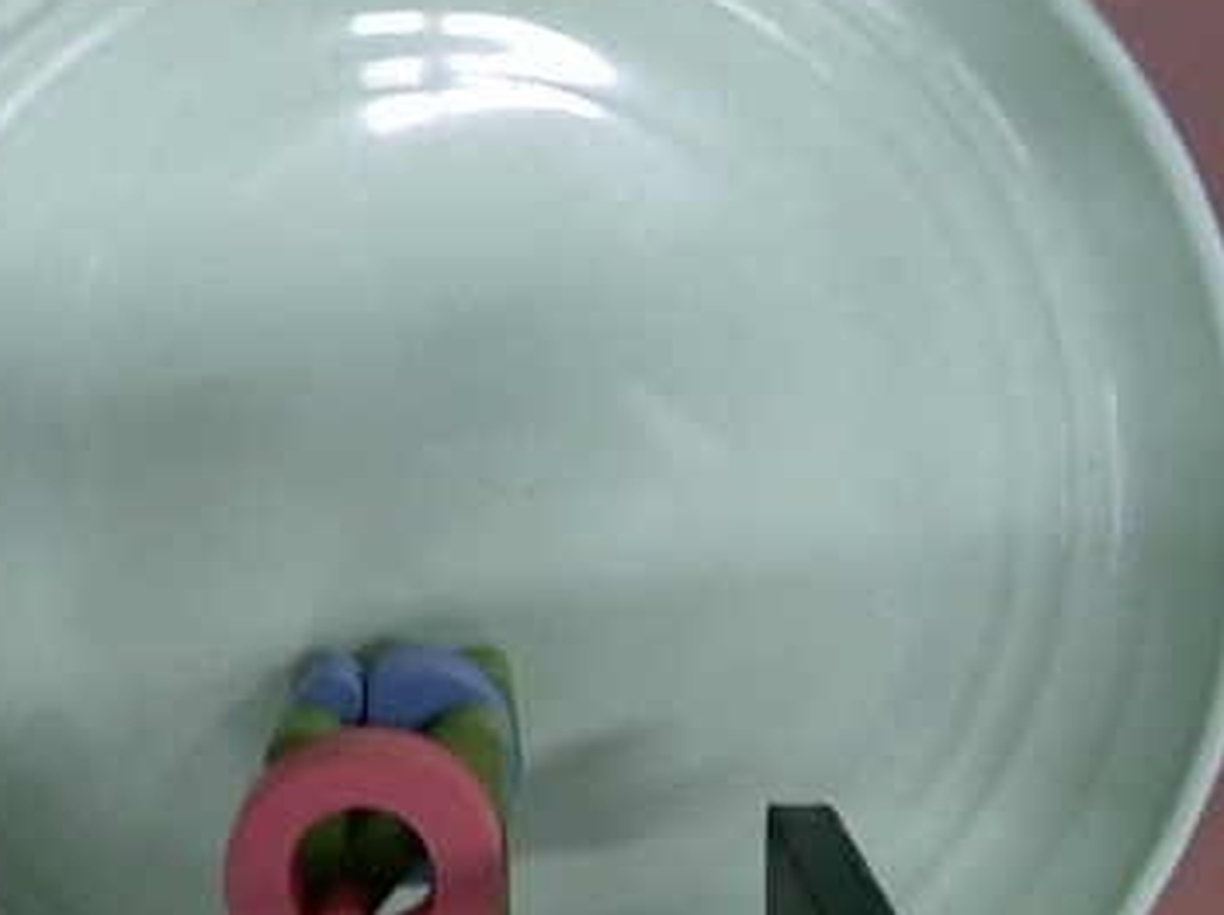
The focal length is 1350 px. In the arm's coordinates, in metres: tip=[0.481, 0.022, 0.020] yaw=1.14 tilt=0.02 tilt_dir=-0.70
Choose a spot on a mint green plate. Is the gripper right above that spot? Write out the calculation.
Mint green plate: pixel (452, 306)
Going straight down, the gripper lands at: (370, 833)
Error right in the picture ≈ 0.011 m
Error up in the picture ≈ 0.062 m
Picture right, in the arm's axes = (cos(yaw), sin(yaw)) = (cos(1.14), sin(1.14)) = (0.418, 0.909)
Picture up, in the arm's axes = (-sin(yaw), cos(yaw)) = (-0.909, 0.418)
Move = error right · picture right + error up · picture up = 0.011 · (0.418, 0.909) + 0.062 · (-0.909, 0.418) = (-0.052, 0.036) m
Goal = tip + move = (0.481, 0.022) + (-0.052, 0.036) = (0.429, 0.058) m
Distance to move = √((-0.052)² + 0.036²) = 0.063 m
Lined up (within 0.02 m)? 0.063 ≥ 0.02, so no
